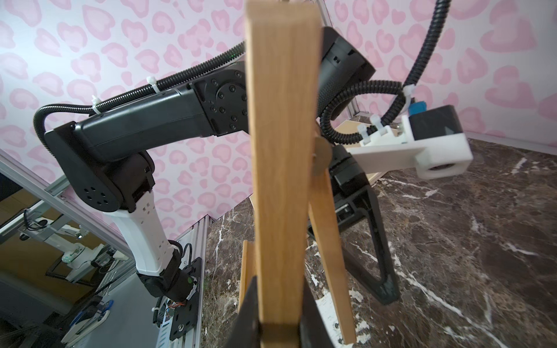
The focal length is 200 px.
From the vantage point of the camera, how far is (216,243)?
63.6 centimetres

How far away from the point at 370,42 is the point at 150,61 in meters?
0.65

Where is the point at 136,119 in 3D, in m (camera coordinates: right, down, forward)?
(-0.163, -0.061, 0.227)

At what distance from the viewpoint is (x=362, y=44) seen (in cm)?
58.6

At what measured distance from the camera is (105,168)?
273 mm

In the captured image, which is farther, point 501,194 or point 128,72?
point 128,72

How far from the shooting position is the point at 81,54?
54.9 cm

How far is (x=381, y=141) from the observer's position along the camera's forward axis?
0.573ft

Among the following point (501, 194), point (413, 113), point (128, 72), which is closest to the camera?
point (413, 113)

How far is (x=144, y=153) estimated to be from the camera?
0.33 m

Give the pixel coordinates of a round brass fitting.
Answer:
[321,157]

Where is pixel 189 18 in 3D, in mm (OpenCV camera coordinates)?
(-258, -434, 580)

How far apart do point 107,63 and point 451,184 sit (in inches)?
35.76

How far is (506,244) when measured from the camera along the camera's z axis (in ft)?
0.87

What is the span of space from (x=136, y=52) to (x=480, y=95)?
869mm

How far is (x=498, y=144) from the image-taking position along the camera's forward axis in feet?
1.22

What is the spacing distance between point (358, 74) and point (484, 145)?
397 mm

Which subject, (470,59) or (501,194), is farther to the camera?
(470,59)
